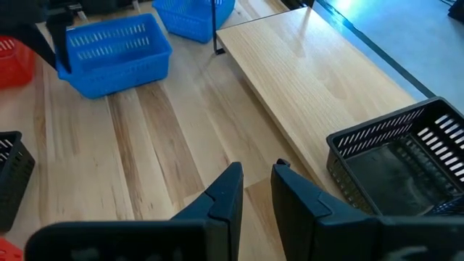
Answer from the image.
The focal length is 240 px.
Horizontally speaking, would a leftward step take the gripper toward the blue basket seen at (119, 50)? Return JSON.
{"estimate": true}

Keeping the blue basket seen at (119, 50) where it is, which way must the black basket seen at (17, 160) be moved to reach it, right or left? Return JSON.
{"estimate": "right"}

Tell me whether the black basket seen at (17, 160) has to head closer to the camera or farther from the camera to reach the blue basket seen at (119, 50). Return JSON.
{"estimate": "farther"}

